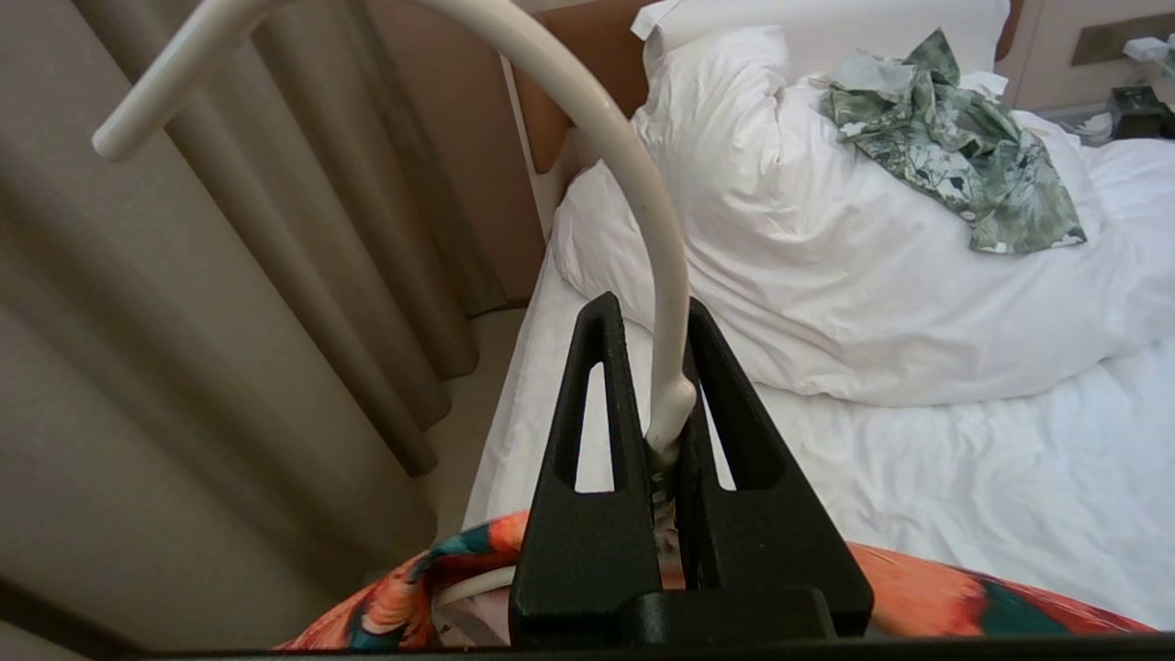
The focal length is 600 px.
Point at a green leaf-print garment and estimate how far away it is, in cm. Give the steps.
Position in the image: (928, 127)
Edges: (862, 52), (1039, 249)
Size in pixels = sqrt((1039 - 862)^2 + (249 - 52)^2) = 265 px
Physical size: about 41.4 cm
Depth = focal length * physical size / size in pixels = 600 * 41.4 / 265 = 93.7 cm
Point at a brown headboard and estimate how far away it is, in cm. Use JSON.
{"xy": [589, 26], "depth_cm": 142.9}
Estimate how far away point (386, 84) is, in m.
1.784
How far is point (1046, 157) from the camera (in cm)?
84.3
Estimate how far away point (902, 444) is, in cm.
89.4
